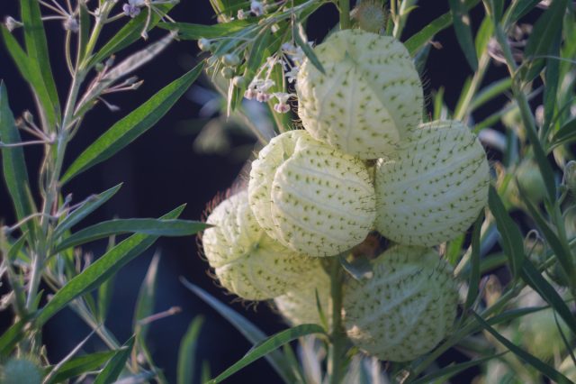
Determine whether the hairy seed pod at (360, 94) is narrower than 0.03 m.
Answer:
No
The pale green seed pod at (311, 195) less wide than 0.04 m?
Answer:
No
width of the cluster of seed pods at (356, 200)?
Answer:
0.147 m
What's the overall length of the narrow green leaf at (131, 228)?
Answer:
0.070 m
